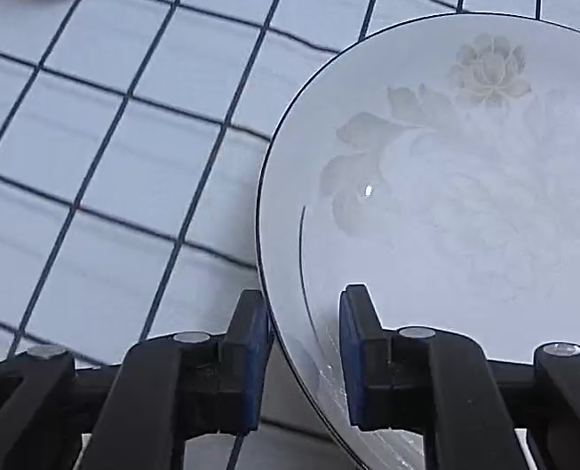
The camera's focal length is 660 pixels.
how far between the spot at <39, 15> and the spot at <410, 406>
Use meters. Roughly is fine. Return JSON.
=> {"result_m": 0.22}
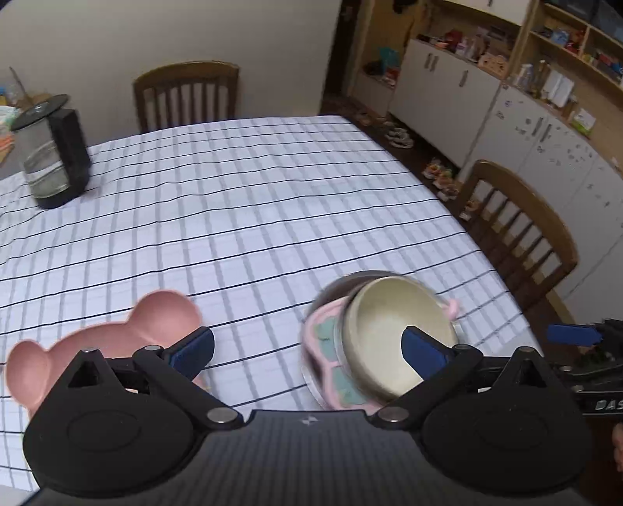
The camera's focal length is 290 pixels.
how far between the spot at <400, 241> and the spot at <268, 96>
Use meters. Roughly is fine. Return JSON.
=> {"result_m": 1.15}
